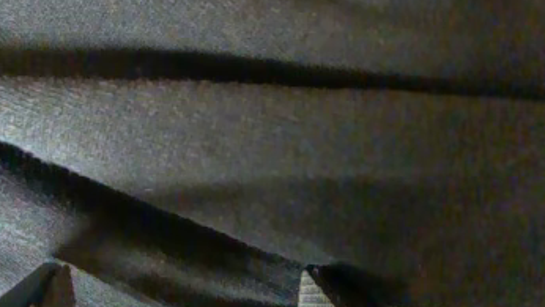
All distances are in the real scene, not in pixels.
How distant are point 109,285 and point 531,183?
0.079 meters

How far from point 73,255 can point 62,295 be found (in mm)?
14

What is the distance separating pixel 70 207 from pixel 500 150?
8.0 centimetres

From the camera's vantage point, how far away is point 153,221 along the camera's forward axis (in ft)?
0.347

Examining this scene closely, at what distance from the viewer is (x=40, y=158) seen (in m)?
0.096

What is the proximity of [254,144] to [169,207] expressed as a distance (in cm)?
2.3

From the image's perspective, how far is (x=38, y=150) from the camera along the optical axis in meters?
0.094

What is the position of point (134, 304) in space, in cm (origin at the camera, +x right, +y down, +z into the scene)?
(-2.9, 3.2, 10.8)

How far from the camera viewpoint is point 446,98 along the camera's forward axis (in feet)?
0.276

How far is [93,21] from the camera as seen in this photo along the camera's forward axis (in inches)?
3.48

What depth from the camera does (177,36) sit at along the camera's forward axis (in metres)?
0.088

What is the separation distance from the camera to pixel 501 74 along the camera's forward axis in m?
0.083

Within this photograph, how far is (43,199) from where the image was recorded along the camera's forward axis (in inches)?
4.06

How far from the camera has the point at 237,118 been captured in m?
0.087

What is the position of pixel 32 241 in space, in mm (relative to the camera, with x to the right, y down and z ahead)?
(-52, 19, 105)

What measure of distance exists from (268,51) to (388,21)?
0.019m

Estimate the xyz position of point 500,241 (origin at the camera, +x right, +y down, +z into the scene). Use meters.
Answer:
(0.035, 0.013, 0.088)

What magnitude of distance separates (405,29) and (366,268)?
0.041 m
